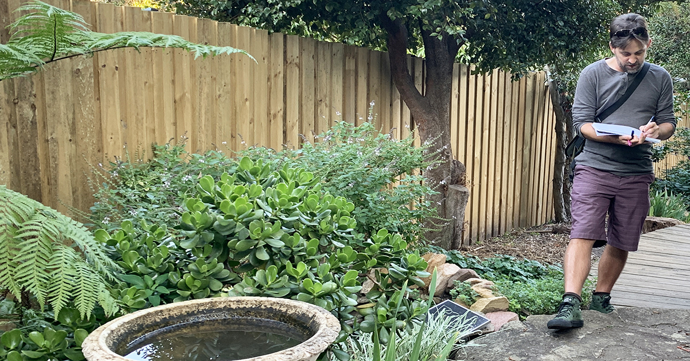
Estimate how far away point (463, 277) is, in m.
4.09
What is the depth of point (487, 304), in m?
3.58
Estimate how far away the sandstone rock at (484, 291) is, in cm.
376.2
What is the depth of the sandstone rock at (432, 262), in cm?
423.4
